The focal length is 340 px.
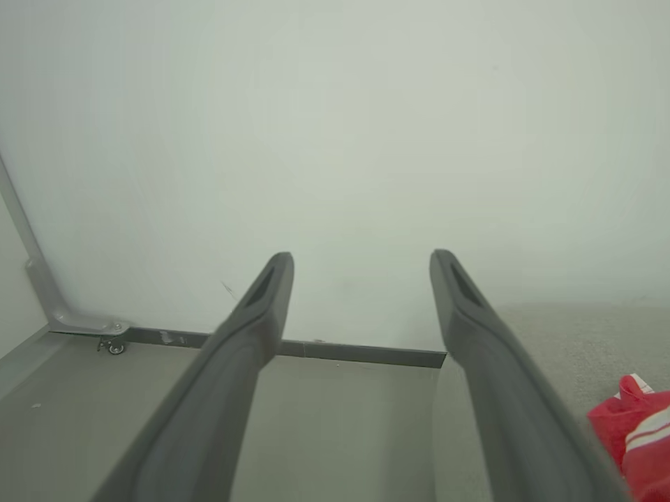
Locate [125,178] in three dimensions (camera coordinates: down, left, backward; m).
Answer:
(-0.153, 0.440, -0.726)

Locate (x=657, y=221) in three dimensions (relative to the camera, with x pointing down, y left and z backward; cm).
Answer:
(-5.2, -56.4, -57.6)

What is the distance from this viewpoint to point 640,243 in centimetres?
60.0

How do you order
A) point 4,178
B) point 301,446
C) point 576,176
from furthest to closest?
point 4,178, point 301,446, point 576,176

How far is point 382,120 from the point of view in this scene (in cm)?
58.3

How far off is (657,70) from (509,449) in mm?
674

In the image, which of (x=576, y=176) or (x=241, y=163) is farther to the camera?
(x=241, y=163)

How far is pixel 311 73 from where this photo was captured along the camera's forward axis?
0.568m

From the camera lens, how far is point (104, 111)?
2.186 feet

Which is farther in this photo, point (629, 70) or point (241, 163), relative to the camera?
point (241, 163)

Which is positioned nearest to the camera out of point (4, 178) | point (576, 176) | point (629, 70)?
point (629, 70)

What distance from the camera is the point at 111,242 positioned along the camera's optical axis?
809mm

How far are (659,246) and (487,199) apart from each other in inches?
12.76

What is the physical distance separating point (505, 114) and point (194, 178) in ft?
1.910

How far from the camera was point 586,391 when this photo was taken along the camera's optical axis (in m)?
0.301

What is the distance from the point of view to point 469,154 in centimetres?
58.2

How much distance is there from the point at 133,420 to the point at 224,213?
47.3cm

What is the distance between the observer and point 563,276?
2.157 ft

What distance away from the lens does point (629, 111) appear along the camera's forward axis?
1.663 ft

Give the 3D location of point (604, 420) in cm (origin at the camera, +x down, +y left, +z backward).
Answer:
(13.1, -20.9, -25.8)

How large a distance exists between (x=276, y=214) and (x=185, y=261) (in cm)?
26.2

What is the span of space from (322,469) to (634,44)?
836 mm
